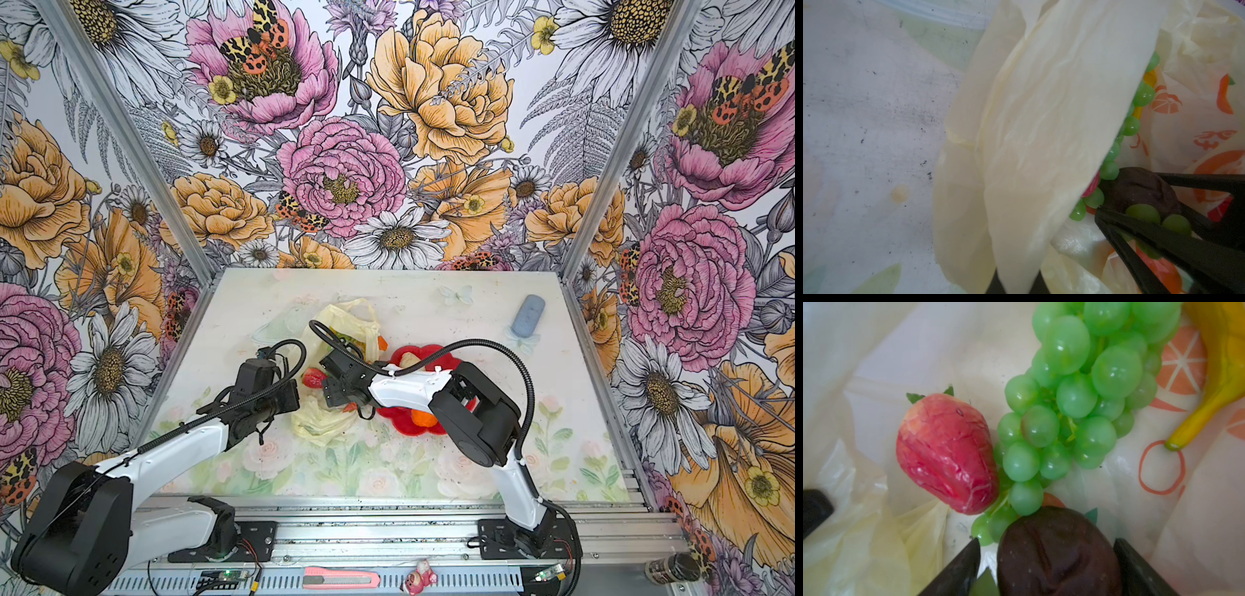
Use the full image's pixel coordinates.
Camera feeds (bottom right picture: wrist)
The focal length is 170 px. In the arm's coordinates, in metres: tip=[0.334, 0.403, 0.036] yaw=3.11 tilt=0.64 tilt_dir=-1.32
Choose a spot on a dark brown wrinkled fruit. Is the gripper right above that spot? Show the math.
Dark brown wrinkled fruit: pixel (1059, 556)
Where the gripper would land: (1044, 549)
Error right in the image ≈ 0.011 m
Error up in the image ≈ 0.006 m, ignoring height (the point only appears below the landing spot because of the viewpoint)
Image right, in the arm's axes = (cos(yaw), sin(yaw)) = (cos(3.11), sin(3.11)) = (-1.000, 0.032)
Image up, in the arm's axes = (-sin(yaw), cos(yaw)) = (-0.032, -1.000)
Move = error right × image right + error up × image up = 0.011 × (-1.000, 0.032) + 0.006 × (-0.032, -1.000) = (-0.011, -0.006) m
New position = tip + move = (0.334, 0.403) + (-0.011, -0.006) = (0.323, 0.397) m
Distance to move = √((-0.011)² + (-0.006)²) = 0.013 m
Lined up (within 0.02 m)? 0.013 < 0.02, so yes
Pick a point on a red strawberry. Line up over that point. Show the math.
Red strawberry: pixel (945, 451)
Where the gripper would land: (1044, 549)
Error right in the image ≈ -0.045 m
Error up in the image ≈ 0.049 m
Image right, in the arm's axes = (cos(yaw), sin(yaw)) = (cos(3.11), sin(3.11)) = (-1.000, 0.032)
Image up, in the arm's axes = (-sin(yaw), cos(yaw)) = (-0.032, -1.000)
Move = error right × image right + error up × image up = -0.045 × (-1.000, 0.032) + 0.049 × (-0.032, -1.000) = (0.043, -0.050) m
New position = tip + move = (0.334, 0.403) + (0.043, -0.050) = (0.377, 0.353) m
Distance to move = √(0.043² + (-0.050)²) = 0.066 m
Lined up to begin with (within 0.02 m)? 0.066 ≥ 0.02, so no
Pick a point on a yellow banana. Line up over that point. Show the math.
Yellow banana: pixel (1231, 352)
Where the gripper would land: (1044, 549)
Error right in the image ≈ 0.103 m
Error up in the image ≈ 0.099 m
Image right, in the arm's axes = (cos(yaw), sin(yaw)) = (cos(3.11), sin(3.11)) = (-1.000, 0.032)
Image up, in the arm's axes = (-sin(yaw), cos(yaw)) = (-0.032, -1.000)
Move = error right × image right + error up × image up = 0.103 × (-1.000, 0.032) + 0.099 × (-0.032, -1.000) = (-0.106, -0.096) m
New position = tip + move = (0.334, 0.403) + (-0.106, -0.096) = (0.228, 0.307) m
Distance to move = √((-0.106)² + (-0.096)²) = 0.143 m
Lined up to begin with (within 0.02 m)? 0.143 ≥ 0.02, so no
